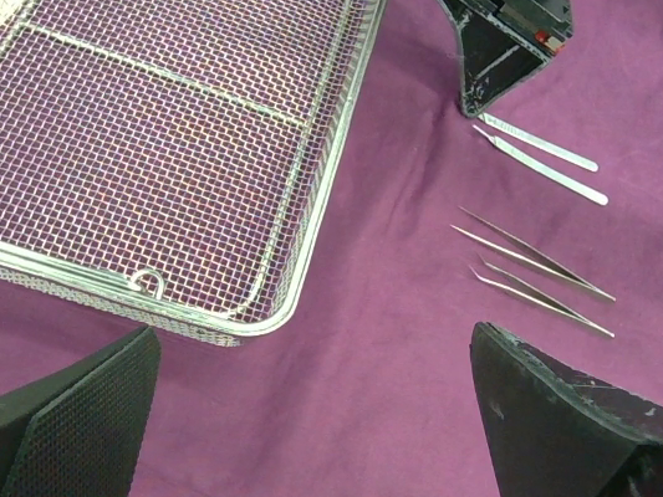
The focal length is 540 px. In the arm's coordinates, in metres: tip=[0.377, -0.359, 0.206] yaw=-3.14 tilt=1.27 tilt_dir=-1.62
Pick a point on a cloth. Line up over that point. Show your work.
Cloth: at (315, 465)
Where the gripper would land: (261, 419)
Gap right in the picture ≈ 0.033 m
Gap up in the picture ≈ -0.025 m
Picture right, in the arm's axes = (cos(yaw), sin(yaw)) = (cos(-3.14), sin(-3.14)) = (-1.000, -0.002)
Picture up, in the arm's axes = (-sin(yaw), cos(yaw)) = (0.002, -1.000)
Move = gap right × picture right + gap up × picture up = 0.033 × (-1.000, -0.002) + (-0.025) × (0.002, -1.000) = (-0.033, 0.025) m
Goal = tip + move = (0.377, -0.359) + (-0.033, 0.025) = (0.344, -0.334) m
Length of the move = √((-0.033)² + 0.025²) = 0.041 m
Already lined up (within 0.02 m)? 0.041 ≥ 0.02, so no
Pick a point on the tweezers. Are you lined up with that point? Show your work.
Tweezers: at (541, 261)
Where the gripper would land: (261, 419)
Gap right in the picture ≈ 0.200 m
Gap up in the picture ≈ 0.118 m
Picture right, in the arm's axes = (cos(yaw), sin(yaw)) = (cos(-3.14), sin(-3.14)) = (-1.000, -0.002)
Picture up, in the arm's axes = (-sin(yaw), cos(yaw)) = (0.002, -1.000)
Move = gap right × picture right + gap up × picture up = 0.200 × (-1.000, -0.002) + 0.118 × (0.002, -1.000) = (-0.200, -0.118) m
Goal = tip + move = (0.377, -0.359) + (-0.200, -0.118) = (0.177, -0.477) m
Length of the move = √((-0.200)² + (-0.118)²) = 0.232 m
Lined up (within 0.02 m)? 0.232 ≥ 0.02, so no
